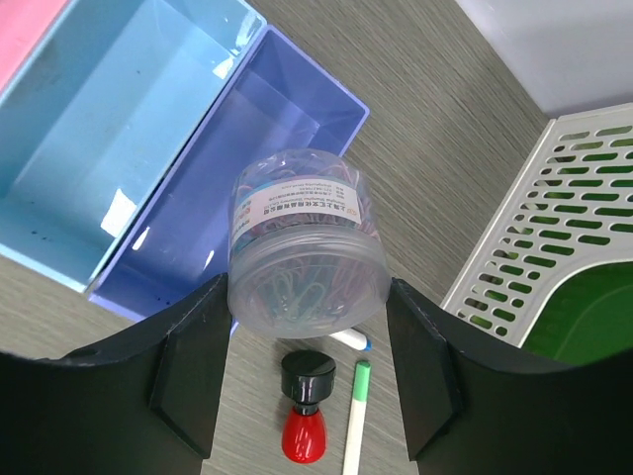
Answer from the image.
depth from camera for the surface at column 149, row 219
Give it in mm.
Approx. 257 mm.

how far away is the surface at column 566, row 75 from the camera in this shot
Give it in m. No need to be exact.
Approx. 0.32 m.

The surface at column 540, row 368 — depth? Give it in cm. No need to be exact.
Approx. 6 cm.

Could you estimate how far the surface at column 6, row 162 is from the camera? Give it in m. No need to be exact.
Approx. 0.21 m.

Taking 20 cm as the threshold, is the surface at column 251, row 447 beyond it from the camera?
Yes.

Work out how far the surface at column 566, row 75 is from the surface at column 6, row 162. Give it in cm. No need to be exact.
Approx. 41 cm.

